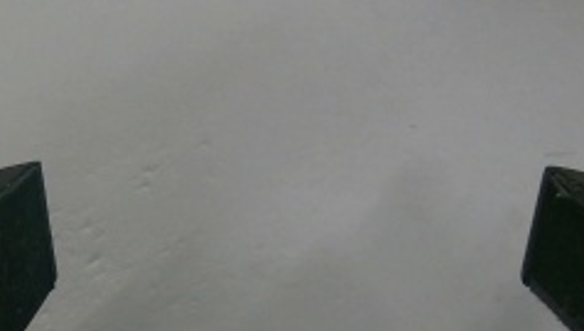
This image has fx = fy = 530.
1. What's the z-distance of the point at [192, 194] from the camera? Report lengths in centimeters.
~13.9 cm
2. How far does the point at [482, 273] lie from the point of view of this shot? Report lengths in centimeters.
~13.3 cm
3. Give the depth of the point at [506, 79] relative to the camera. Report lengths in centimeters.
~16.2 cm
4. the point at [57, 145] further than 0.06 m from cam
yes
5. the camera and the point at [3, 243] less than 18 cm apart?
yes
